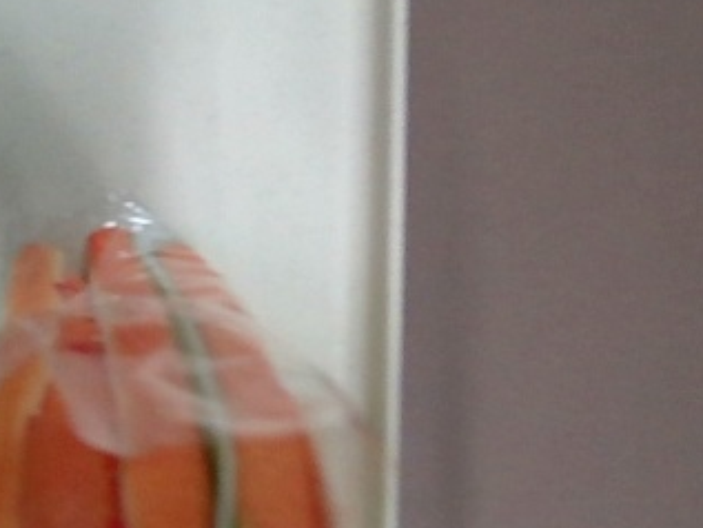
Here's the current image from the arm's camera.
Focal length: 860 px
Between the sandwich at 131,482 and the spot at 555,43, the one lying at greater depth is the spot at 555,43.
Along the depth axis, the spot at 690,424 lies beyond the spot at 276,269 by 4 centimeters.
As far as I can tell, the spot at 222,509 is 11 centimeters from the camera.
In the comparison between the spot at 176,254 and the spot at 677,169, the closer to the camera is the spot at 176,254.
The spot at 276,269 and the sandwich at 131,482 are 11 centimeters apart.
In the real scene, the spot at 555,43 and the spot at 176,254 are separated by 12 centimeters, point to point.
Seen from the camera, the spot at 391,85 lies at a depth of 21 centimeters.
